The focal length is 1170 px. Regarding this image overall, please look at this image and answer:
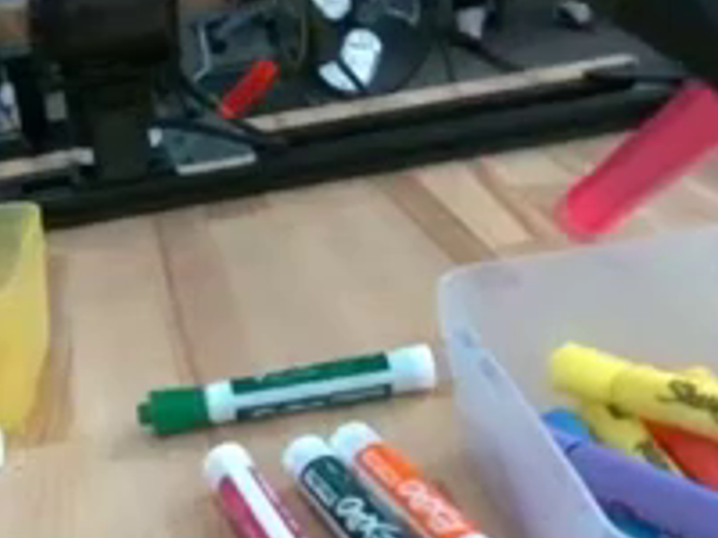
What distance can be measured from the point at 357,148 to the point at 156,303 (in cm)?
22.8

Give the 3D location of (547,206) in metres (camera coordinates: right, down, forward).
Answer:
(0.101, -0.033, 0.696)

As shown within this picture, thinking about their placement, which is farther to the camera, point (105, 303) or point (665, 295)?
point (105, 303)

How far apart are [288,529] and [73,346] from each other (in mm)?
229

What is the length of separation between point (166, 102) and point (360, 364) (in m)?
0.361

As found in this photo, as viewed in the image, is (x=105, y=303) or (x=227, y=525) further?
(x=105, y=303)

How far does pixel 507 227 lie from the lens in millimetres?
665

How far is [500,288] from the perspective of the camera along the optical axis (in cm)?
43.7

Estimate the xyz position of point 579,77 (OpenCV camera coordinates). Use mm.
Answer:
(148, -130, 882)

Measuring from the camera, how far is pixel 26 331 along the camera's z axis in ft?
1.617

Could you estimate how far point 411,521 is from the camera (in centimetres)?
37.6

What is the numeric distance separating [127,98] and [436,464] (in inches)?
14.75

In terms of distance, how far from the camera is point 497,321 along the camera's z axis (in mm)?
441

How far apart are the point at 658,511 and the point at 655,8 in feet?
0.464

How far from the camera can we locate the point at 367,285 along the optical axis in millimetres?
611

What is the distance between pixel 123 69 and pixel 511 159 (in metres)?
0.251

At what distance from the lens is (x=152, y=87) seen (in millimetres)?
728

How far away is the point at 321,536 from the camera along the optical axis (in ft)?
1.299

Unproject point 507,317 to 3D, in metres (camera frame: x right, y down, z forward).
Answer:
(0.052, 0.019, 0.442)

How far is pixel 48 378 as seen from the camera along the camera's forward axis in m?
0.534
